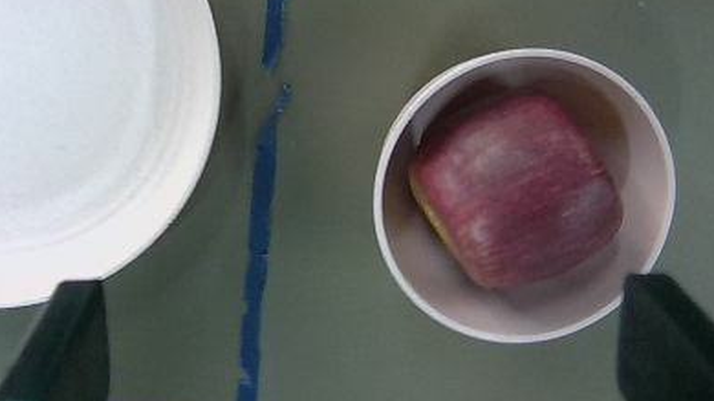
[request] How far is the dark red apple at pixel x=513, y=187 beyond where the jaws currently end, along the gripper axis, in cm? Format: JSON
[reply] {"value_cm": 15.7}
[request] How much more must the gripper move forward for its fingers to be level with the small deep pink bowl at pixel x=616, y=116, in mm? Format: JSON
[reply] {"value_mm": 189}
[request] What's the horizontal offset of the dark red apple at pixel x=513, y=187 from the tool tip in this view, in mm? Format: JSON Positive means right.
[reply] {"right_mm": 64}
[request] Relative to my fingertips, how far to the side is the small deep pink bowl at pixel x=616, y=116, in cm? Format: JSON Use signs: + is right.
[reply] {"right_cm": 11.1}
